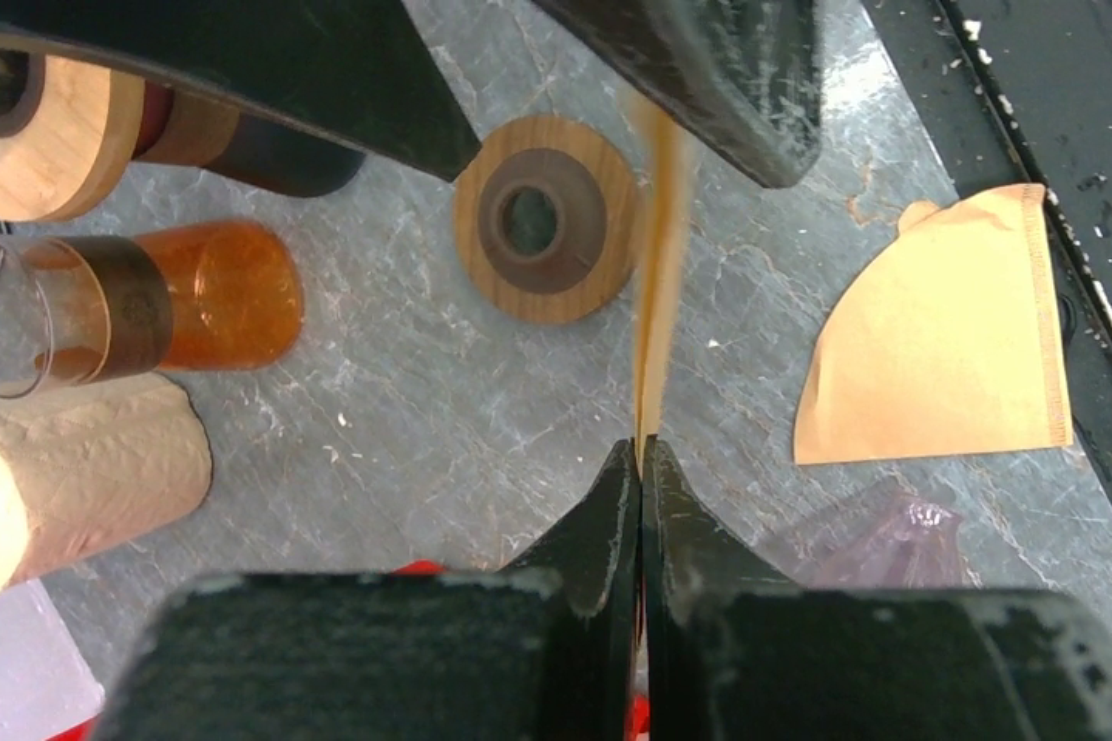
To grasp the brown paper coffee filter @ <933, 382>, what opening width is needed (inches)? 3.8
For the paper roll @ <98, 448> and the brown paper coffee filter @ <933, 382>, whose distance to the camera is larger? paper roll
